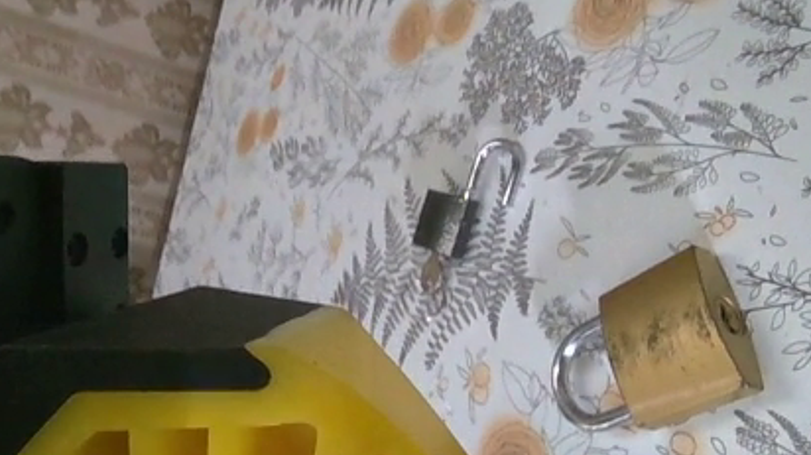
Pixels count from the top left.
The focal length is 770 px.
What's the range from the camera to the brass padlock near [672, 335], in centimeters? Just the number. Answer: 23.5
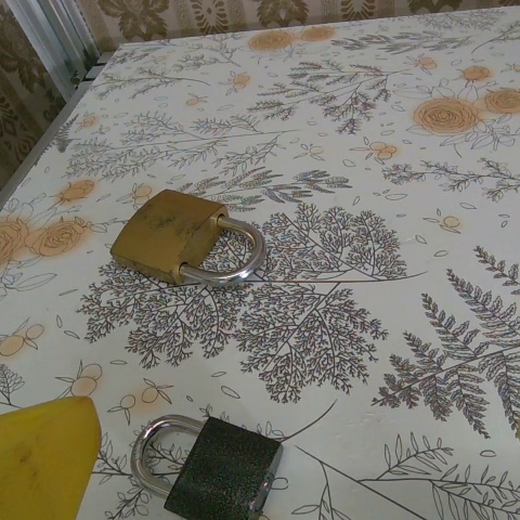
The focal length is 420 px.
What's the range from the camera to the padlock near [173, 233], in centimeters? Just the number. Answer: 20.1
